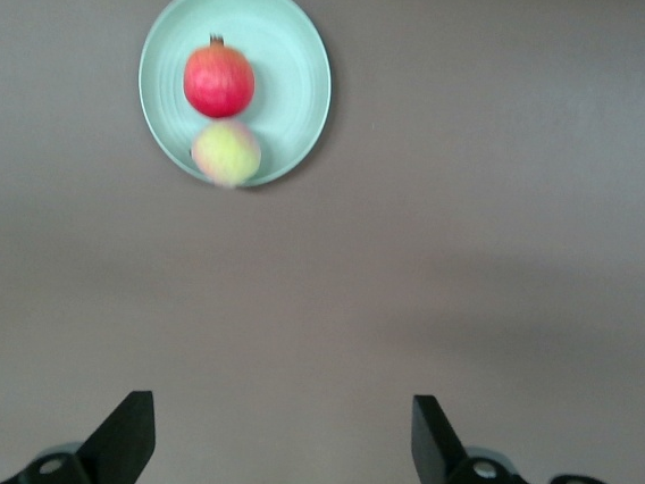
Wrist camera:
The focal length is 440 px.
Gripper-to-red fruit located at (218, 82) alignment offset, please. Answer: 9.2 cm left, 19.6 cm up.
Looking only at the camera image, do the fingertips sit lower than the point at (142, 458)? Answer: No.
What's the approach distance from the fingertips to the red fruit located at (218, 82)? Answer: Around 33.8 cm.
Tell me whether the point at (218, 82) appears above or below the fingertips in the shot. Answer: Above.
